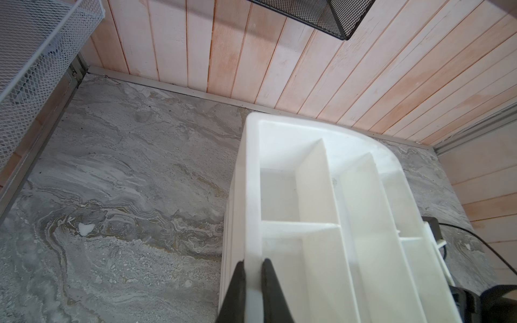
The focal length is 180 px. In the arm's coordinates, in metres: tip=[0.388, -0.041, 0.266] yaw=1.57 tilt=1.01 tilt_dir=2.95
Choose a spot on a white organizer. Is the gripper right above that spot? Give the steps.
White organizer: at (324, 175)
Spot straight below the gripper: (211, 271)
Offset right in the picture: about 0.065 m
Offset up in the picture: about 0.064 m
Picture right, in the arm's axes = (cos(yaw), sin(yaw)) = (cos(1.57), sin(1.57)) = (0.001, 1.000)
Picture up, in the arm's axes = (-sin(yaw), cos(yaw)) = (-1.000, 0.001)
Move = offset right * picture right + offset up * picture up = 0.065 * (0.001, 1.000) + 0.064 * (-1.000, 0.001) = (-0.064, 0.065) m
Target = tip + move = (0.388, -0.041) + (-0.064, 0.065) = (0.324, 0.024) m
Distance to move = sqrt((-0.064)^2 + 0.065^2) = 0.091 m
Lined up (within 0.02 m)? 0.091 >= 0.02, so no
